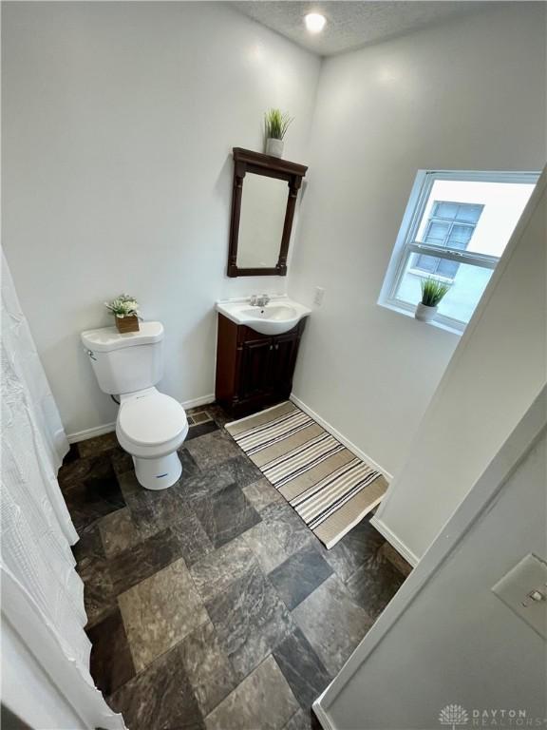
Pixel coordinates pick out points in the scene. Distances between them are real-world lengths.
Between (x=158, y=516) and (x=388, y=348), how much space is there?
166 cm

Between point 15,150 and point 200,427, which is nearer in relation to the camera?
point 15,150

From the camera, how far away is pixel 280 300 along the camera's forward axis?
242cm

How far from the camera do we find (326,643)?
3.93 feet

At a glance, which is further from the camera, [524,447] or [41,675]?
[41,675]

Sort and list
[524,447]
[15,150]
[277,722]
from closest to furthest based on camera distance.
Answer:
[524,447], [277,722], [15,150]

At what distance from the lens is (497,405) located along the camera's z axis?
3.66 ft

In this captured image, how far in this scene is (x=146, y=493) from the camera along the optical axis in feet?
5.51

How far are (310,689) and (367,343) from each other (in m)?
1.68

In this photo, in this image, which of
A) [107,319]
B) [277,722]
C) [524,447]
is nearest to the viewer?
[524,447]

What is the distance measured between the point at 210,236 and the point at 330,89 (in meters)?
1.19

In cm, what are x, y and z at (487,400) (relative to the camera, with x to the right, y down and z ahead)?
(85, 14, 114)

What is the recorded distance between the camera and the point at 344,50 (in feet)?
5.58

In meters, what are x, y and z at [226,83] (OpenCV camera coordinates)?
(-0.26, -1.56, 1.59)

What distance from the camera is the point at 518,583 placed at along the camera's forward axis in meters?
0.50

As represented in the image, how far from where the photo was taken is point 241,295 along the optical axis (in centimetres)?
223

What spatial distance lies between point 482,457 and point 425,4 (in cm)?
197

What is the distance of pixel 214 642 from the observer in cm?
116

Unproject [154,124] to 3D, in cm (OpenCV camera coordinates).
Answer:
(-61, -124, 148)

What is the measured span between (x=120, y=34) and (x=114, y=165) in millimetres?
509

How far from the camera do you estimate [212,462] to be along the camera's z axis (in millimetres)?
1935

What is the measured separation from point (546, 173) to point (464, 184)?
69 centimetres

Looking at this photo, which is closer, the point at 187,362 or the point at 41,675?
the point at 41,675
